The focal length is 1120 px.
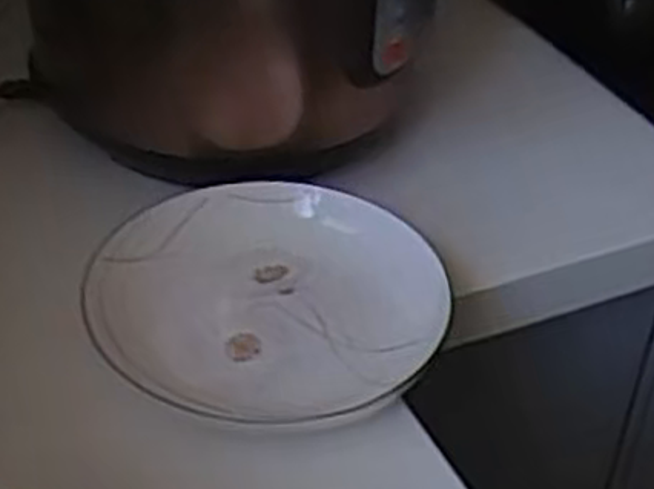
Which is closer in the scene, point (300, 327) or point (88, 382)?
point (88, 382)

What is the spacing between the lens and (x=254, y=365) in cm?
62.7

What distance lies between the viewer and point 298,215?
2.306 feet

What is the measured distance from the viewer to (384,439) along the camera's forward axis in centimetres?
58.5

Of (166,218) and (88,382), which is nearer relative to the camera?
(88,382)

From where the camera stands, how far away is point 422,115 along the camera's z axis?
2.589 ft

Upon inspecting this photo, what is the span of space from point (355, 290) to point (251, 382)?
0.298 feet

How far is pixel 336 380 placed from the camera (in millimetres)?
614

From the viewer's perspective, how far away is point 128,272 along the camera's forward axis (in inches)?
25.81

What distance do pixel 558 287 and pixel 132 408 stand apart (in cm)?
30.6

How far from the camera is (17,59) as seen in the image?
80.0 cm

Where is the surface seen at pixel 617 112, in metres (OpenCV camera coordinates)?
(0.235, -0.107, 0.902)

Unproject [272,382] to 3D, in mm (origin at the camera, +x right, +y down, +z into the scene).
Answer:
(-30, 76, 617)

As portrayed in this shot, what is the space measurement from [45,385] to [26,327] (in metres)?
0.03

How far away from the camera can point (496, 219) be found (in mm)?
735

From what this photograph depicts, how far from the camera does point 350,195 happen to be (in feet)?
2.34

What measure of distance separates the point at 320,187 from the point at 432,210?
76mm

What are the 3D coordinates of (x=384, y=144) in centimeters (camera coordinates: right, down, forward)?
(3.9, -6.8, 76.1)

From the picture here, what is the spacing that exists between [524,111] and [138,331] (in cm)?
37.9

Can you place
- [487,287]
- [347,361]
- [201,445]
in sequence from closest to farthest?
[201,445] → [347,361] → [487,287]

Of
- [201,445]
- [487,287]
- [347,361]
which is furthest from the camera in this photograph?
[487,287]

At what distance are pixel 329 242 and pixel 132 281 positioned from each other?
0.397 ft

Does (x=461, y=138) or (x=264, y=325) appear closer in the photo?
(x=264, y=325)
